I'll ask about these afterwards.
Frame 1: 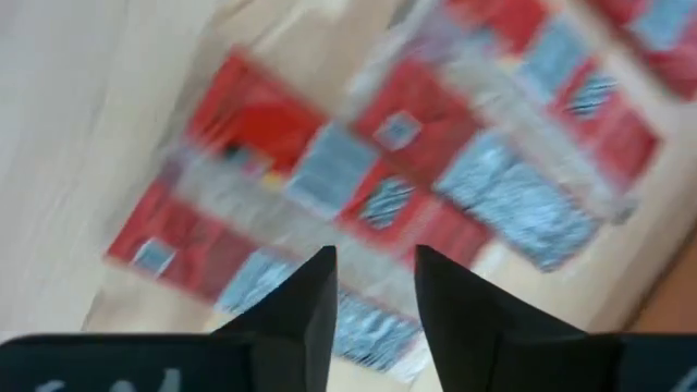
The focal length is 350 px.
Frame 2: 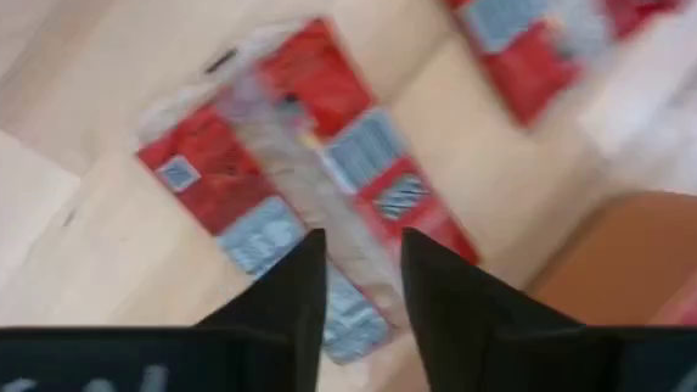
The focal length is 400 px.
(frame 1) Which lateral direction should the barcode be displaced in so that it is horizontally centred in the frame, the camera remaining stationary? right
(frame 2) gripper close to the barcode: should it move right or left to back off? left
